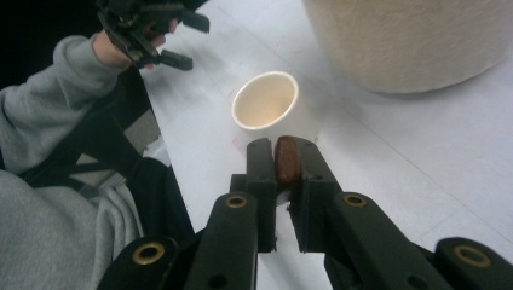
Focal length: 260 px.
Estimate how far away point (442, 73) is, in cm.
19.5
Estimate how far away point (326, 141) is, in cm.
25.7
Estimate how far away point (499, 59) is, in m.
0.196
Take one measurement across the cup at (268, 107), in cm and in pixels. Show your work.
Actual size ≈ 6.5 cm
Endpoints: (231, 110), (305, 106)
Size in pixels = sqrt((305 - 231)^2 + (110 - 106)^2) = 74 px
